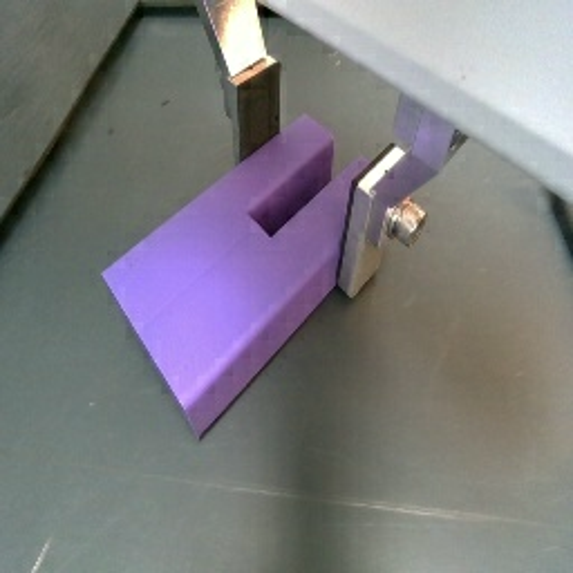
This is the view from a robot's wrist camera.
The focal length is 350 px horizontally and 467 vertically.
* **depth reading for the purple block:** 12.7cm.
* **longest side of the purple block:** 10.9cm.
